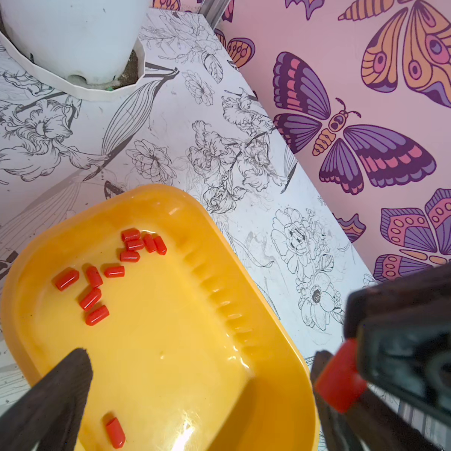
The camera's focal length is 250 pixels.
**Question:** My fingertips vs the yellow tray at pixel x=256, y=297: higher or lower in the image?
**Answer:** Lower.

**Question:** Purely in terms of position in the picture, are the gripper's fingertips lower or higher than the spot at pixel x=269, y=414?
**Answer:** Higher.

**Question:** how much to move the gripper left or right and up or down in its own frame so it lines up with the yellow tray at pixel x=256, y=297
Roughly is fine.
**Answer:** Right 50 mm / down 76 mm.

